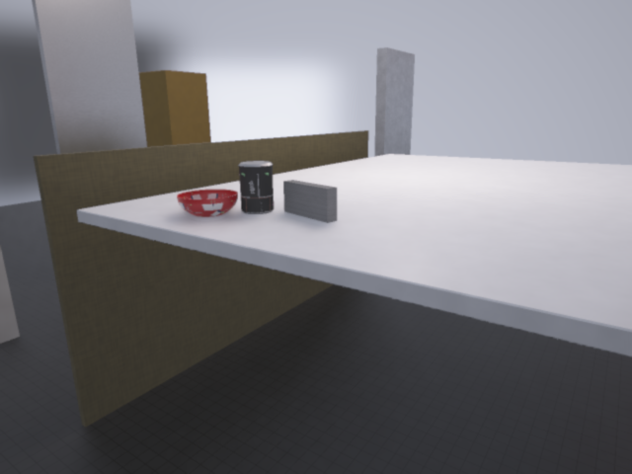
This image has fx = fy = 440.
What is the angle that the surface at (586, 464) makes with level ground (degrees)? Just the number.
0
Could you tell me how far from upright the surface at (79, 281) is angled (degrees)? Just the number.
0
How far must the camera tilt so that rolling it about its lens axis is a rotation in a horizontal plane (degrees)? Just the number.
74
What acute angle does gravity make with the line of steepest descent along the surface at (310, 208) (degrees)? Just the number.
0
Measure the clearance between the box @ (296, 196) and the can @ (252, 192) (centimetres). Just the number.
2.4
